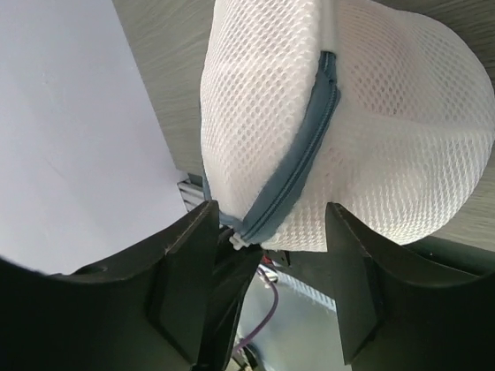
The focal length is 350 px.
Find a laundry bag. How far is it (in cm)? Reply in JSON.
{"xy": [343, 98], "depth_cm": 14.9}
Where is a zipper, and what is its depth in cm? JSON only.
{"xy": [247, 235], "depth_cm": 15.6}
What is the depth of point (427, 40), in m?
0.180
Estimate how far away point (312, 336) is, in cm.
57.4
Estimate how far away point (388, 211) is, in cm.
17.2
